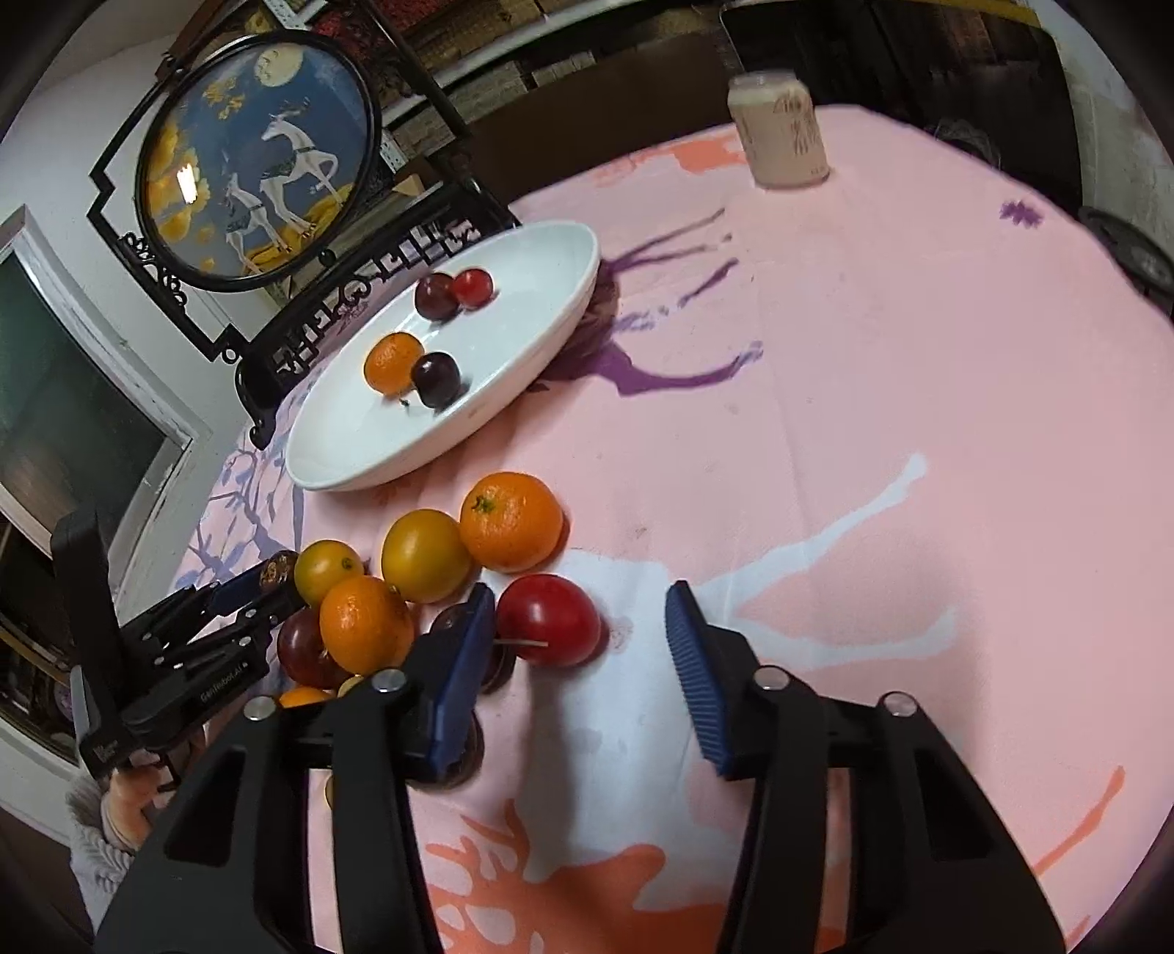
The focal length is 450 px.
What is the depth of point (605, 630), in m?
0.139
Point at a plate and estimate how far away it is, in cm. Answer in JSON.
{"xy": [352, 439], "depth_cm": 28.9}
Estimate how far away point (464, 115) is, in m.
0.845
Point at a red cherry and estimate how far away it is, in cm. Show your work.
Location: (547, 616)
Edges: (550, 667), (553, 573)
Size in pixels = sqrt((553 - 550)^2 + (667 - 573)^2) = 94 px
True size ≈ 2.8 cm
Depth = focal length * true size / size in pixels = 450 * 2.8 / 94 = 13.4 cm
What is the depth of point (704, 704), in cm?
8.0
